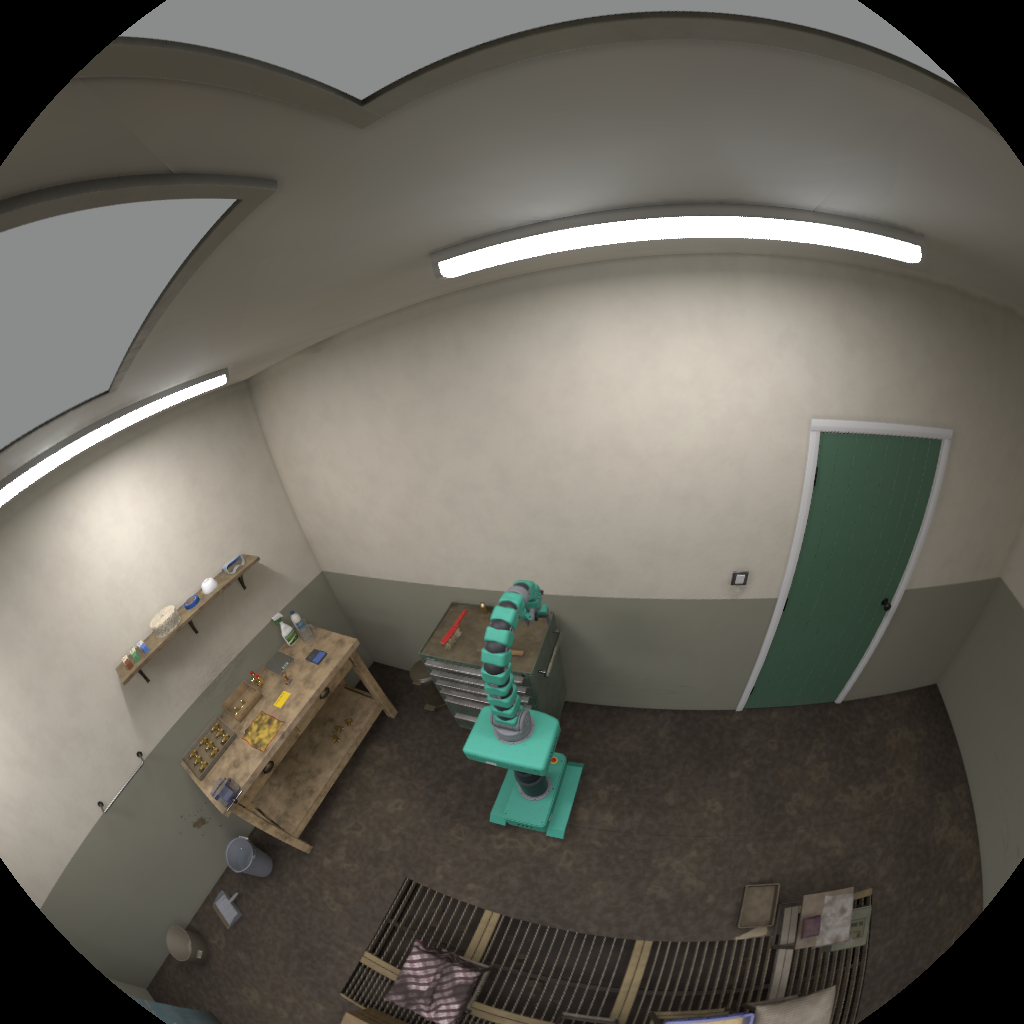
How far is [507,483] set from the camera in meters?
1.77

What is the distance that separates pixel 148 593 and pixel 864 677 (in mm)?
4590

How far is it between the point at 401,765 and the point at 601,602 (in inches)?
74.58

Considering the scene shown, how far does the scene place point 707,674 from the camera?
197.3 cm

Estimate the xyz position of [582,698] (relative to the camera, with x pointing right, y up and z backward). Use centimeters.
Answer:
(51.5, -136.4, -245.7)

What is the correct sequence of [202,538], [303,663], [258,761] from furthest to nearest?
[303,663], [202,538], [258,761]

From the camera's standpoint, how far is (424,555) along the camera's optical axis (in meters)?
2.21

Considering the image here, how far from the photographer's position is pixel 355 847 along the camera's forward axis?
158.9 cm

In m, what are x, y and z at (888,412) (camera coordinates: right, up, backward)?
(1.603, 0.424, -0.960)

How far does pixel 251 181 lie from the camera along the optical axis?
0.620ft

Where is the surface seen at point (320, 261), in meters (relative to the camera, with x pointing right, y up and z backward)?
(-0.361, 0.472, -0.525)

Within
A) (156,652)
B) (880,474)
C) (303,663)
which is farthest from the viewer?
(303,663)

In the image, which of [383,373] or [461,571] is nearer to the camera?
[383,373]

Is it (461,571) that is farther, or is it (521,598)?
(461,571)

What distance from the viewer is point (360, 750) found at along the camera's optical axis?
233.1cm

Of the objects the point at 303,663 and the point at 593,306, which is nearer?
the point at 593,306

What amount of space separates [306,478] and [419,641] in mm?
1487

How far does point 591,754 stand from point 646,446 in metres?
2.00

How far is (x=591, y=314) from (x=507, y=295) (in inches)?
13.69

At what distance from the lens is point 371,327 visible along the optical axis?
1.57 meters

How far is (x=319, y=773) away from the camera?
6.278ft

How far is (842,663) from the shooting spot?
159.4cm

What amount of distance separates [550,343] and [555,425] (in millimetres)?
351
